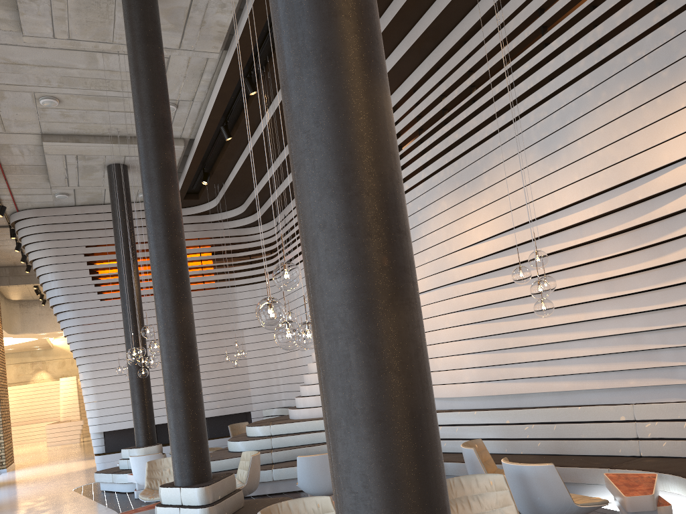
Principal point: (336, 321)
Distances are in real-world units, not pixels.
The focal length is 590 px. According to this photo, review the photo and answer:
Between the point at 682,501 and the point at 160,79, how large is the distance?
6458mm

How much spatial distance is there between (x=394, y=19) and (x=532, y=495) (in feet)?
18.0

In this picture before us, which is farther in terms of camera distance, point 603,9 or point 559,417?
point 559,417

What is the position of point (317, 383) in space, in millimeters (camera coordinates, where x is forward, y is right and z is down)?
(9730, -312, 1028)

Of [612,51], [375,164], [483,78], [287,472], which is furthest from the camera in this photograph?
[287,472]

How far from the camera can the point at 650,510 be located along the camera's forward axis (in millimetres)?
4655

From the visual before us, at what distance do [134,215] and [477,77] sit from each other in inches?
379

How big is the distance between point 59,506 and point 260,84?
7486mm

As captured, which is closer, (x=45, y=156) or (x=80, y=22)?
(x=80, y=22)

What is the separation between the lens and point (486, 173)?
6572mm

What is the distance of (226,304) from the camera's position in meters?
14.2

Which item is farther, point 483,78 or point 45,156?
point 45,156

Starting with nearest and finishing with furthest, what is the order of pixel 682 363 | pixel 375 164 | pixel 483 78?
pixel 375 164
pixel 682 363
pixel 483 78

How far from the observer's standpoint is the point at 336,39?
1889 millimetres

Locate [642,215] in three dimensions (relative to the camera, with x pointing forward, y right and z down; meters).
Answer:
(4.96, 2.57, -0.88)

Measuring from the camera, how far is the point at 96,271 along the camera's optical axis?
1395 cm

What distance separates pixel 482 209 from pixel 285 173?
5.85m

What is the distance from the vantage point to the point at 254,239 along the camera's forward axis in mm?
14610

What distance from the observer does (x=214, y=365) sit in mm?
14092

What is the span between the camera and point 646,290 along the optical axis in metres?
5.30

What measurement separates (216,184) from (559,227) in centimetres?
880

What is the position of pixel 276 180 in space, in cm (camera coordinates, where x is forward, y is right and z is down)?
(1200, -121, -286)

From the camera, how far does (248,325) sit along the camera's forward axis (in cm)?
1417
